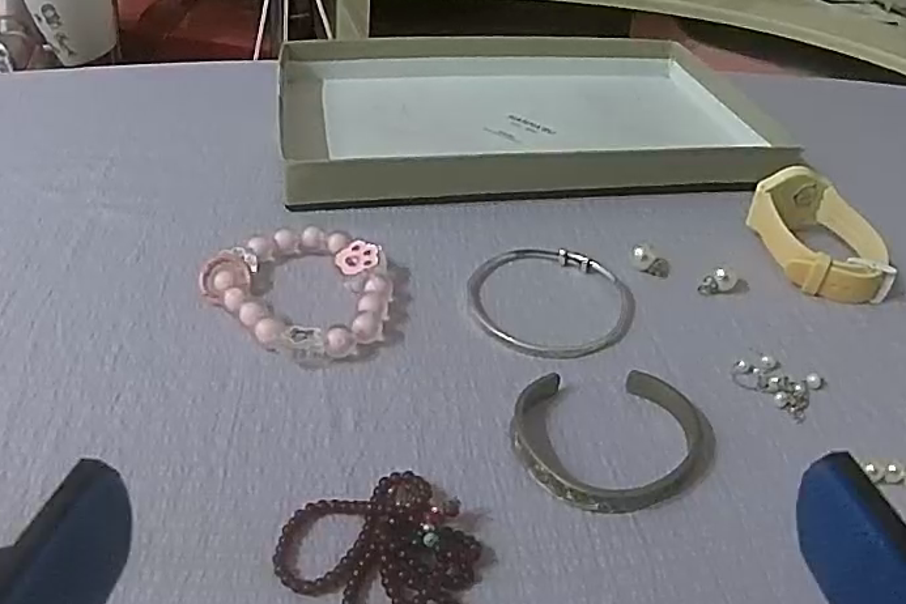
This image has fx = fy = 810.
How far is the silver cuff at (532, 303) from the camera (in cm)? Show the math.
Actual size ≈ 7.3 cm
Opposite edges: (468, 303), (634, 303)
Size in the image = 634 − 468 = 166 px
Depth = focal length × actual size ÷ size in the image = 810 × 7.3 ÷ 166 = 35.6 cm
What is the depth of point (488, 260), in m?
0.370
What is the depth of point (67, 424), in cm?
26.1
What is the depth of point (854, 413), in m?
0.293
